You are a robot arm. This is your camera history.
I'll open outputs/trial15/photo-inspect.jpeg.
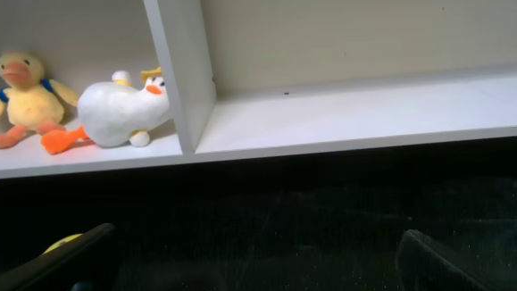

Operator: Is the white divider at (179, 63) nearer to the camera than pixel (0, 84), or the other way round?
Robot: The white divider at (179, 63)
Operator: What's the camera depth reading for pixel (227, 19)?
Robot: Roughly 41.6cm
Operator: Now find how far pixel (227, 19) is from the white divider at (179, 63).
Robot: Roughly 16.4cm
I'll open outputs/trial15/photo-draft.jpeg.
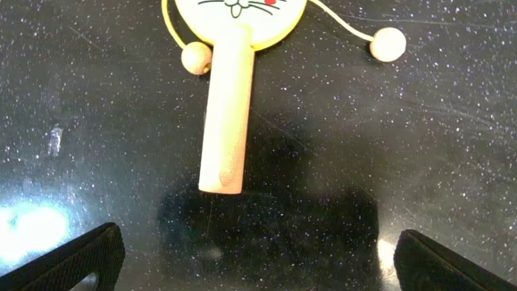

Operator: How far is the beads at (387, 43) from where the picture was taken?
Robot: Roughly 10.3cm
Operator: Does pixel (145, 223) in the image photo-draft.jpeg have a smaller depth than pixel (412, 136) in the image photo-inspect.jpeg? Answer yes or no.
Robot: Yes
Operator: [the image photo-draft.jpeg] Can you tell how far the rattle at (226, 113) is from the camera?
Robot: Roughly 9.9cm
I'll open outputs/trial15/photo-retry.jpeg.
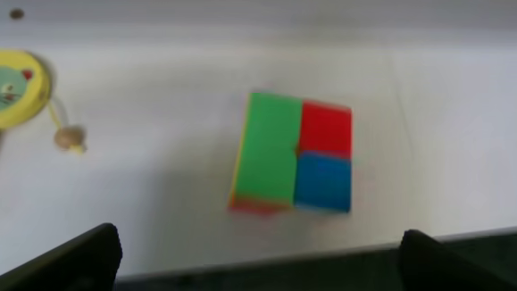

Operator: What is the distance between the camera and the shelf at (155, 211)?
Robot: Roughly 15.5cm
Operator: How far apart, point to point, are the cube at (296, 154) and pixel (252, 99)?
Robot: Roughly 3.2cm
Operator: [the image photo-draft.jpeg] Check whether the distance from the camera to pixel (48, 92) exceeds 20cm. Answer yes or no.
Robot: No
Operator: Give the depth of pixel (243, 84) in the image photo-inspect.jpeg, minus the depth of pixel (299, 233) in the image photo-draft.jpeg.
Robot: 34.9cm
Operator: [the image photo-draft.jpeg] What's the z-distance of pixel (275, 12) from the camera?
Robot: Roughly 10.3cm
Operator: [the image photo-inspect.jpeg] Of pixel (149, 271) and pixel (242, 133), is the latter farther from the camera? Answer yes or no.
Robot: Yes
